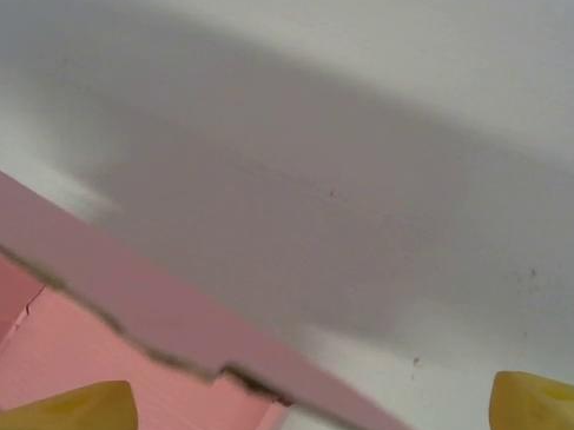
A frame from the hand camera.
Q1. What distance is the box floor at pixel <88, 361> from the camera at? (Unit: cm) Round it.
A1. 23 cm

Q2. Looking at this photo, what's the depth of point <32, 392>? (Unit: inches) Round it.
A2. 9 in

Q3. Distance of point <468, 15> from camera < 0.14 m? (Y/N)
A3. N

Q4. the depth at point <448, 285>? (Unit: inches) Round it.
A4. 9 in

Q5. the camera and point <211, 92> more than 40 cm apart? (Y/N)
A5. N

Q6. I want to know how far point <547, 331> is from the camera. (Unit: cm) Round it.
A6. 21 cm

